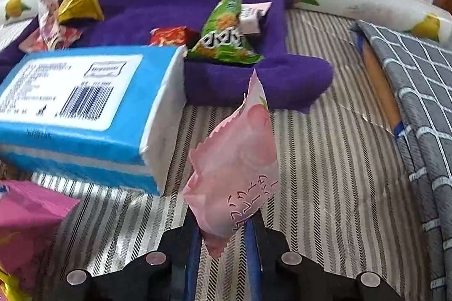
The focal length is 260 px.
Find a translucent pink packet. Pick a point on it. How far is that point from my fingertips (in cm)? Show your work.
Where the fingertips would meet: pixel (226, 214), depth: about 12.9 cm
Translucent pink packet: pixel (236, 165), depth: about 9.2 cm
Forward = object depth - fingertip depth = 9.2 - 12.9 = -3.7 cm
Right of the fingertips: about 0.3 cm
Down from the fingertips: about -2.9 cm
Distance = sqrt(forward^2 + right^2 + down^2) = sqrt((-3.7)^2 + 0.3^2 + (-2.9)^2) = 4.7 cm
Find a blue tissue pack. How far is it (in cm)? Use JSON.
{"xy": [97, 113], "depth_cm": 13.0}
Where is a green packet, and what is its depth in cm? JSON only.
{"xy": [222, 43], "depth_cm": 21.0}
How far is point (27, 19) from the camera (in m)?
0.358
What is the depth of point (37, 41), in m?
0.255
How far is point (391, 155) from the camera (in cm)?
18.9
